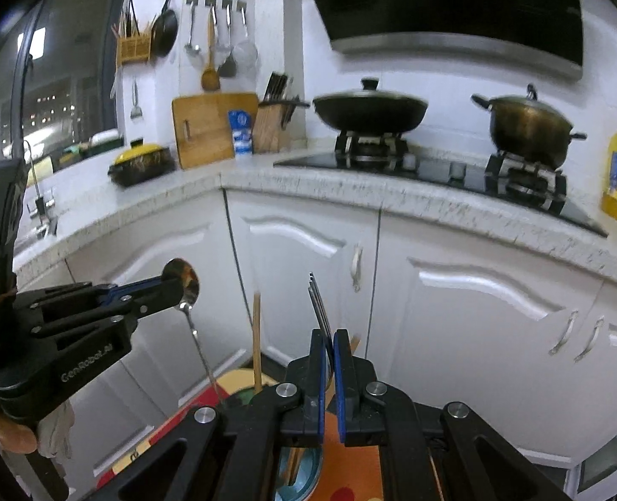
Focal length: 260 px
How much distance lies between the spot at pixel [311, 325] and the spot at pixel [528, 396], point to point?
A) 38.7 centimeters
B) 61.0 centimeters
B)
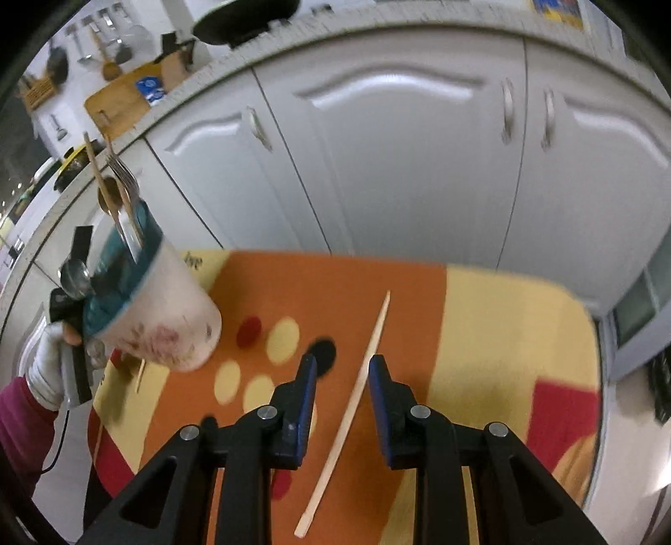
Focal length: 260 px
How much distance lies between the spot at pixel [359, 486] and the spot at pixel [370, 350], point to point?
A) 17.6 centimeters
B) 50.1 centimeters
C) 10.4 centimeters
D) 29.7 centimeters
C)
